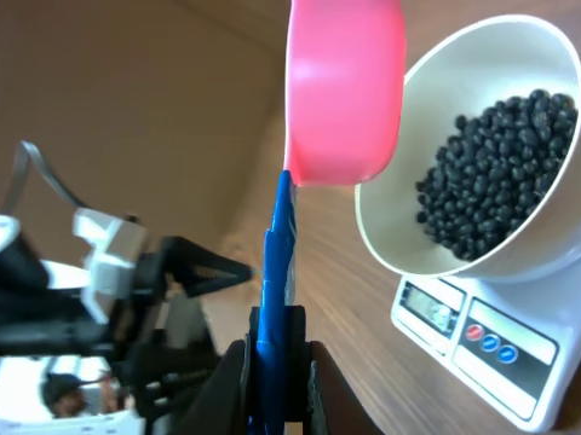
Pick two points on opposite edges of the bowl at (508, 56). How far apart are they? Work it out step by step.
Actual size ≈ 15.2 cm
Edges: (439, 276), (551, 24)
Size in the image = √((551 - 439)² + (276 - 24)²) = 276 px
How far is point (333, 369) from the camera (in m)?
0.077
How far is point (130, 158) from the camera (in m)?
0.925
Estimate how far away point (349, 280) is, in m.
0.472
